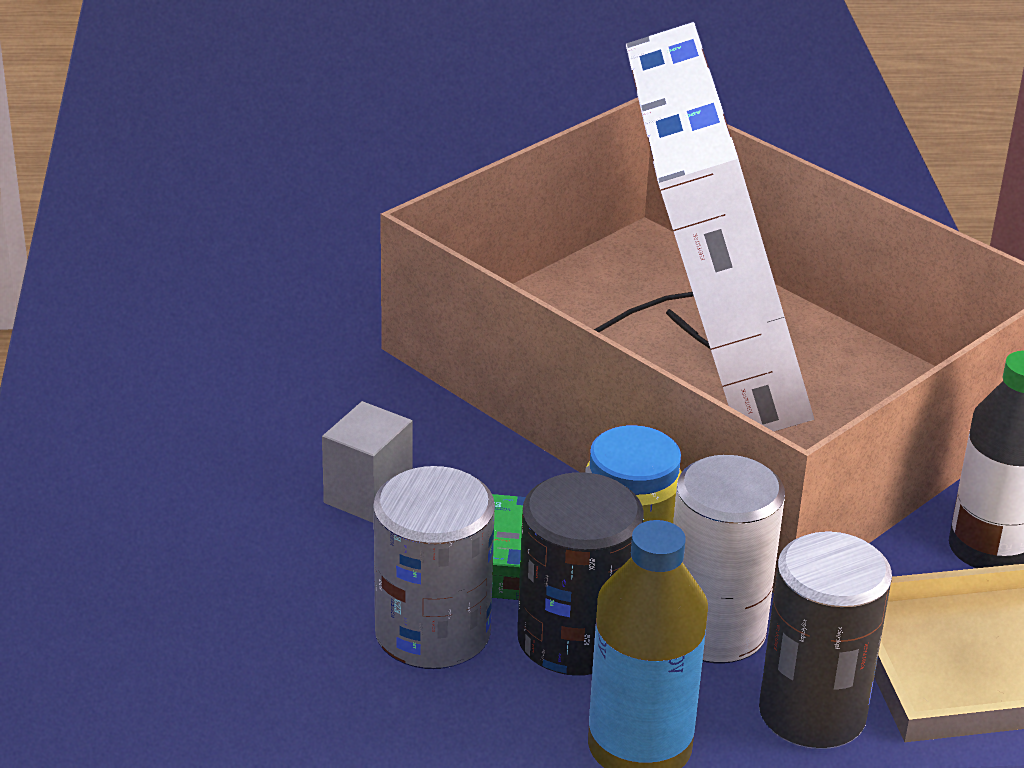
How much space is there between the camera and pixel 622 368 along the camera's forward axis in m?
1.385

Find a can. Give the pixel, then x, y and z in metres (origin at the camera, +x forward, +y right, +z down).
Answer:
[731, 548], at (1.246, 0.133, 0.099)

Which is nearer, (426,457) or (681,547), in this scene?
(681,547)

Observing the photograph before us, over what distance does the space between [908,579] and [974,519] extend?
6.6 centimetres

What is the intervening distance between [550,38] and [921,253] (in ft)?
2.008

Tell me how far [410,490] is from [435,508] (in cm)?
2.3

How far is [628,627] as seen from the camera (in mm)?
1160

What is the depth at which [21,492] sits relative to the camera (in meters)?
1.427

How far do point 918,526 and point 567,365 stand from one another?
0.876ft

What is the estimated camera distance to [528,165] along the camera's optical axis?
1609mm

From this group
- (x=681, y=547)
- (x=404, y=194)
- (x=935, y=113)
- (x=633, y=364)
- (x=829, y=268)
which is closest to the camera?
(x=681, y=547)

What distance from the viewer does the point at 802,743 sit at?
1241 millimetres

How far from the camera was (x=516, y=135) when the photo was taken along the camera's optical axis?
1.873 m

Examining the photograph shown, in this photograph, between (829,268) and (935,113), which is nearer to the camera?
(829,268)

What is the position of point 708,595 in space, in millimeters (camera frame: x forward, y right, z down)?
(1271, 121, 130)

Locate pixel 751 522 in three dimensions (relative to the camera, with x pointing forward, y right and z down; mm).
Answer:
(1237, 144, 83)

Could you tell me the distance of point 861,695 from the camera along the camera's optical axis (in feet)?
4.026

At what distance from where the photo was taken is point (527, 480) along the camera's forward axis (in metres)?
1.455
